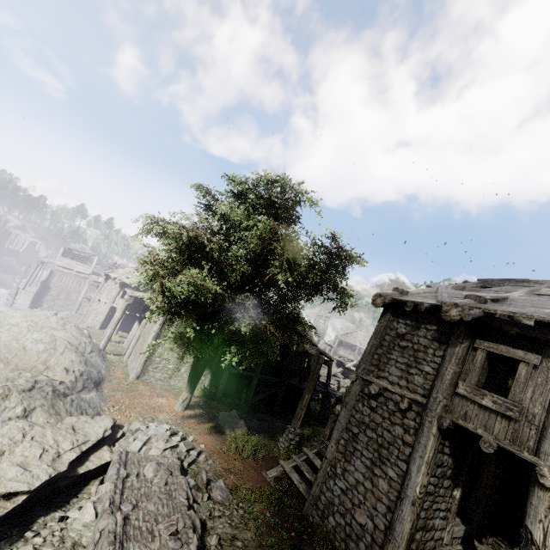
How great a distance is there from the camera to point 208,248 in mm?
10781

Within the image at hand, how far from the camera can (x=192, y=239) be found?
10906 millimetres

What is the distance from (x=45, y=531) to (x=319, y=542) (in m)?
6.82

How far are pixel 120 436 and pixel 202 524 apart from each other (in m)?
5.20

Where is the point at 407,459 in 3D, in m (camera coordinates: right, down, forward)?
(3.54, 4.91, 7.33)

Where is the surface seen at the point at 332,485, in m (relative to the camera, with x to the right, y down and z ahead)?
(1.79, 6.58, 8.62)

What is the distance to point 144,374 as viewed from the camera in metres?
18.4

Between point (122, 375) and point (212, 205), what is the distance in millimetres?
13033

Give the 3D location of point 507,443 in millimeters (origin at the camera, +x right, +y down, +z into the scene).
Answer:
(5092, 3699, 6023)

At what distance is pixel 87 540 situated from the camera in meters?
6.26

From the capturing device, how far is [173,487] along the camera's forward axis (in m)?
7.95

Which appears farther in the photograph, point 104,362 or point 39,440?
point 104,362

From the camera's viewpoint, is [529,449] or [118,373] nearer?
[529,449]

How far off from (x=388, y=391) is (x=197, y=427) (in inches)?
385

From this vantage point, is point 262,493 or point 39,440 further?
point 262,493

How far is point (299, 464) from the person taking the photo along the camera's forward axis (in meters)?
10.9

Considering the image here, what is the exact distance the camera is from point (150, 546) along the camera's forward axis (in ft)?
19.5

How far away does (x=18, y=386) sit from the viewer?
31.3ft

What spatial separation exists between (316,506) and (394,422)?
12.5 ft

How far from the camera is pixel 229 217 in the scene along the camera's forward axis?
13.5m

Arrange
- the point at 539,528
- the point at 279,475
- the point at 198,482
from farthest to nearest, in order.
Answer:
the point at 279,475
the point at 198,482
the point at 539,528

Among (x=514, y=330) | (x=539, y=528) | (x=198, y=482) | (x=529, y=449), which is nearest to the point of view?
(x=539, y=528)

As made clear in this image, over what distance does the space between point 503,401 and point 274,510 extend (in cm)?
735
